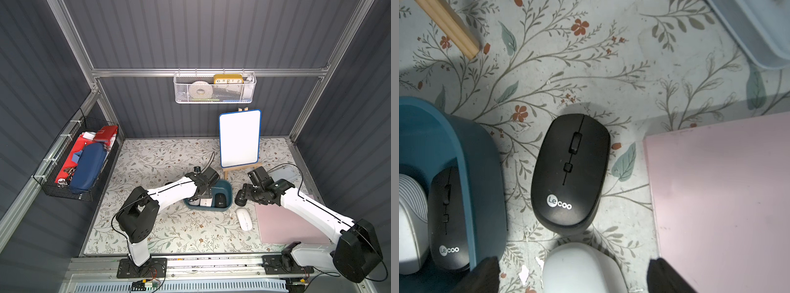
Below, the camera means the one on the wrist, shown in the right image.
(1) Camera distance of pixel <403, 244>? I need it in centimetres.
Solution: About 18.6 centimetres.
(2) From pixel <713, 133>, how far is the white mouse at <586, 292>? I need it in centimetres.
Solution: Approximately 14.8 centimetres.
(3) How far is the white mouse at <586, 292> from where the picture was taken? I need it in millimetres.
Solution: Looks like 164 millimetres.
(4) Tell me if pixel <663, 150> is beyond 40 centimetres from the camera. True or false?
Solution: false
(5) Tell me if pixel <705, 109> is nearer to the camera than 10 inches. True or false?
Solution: true
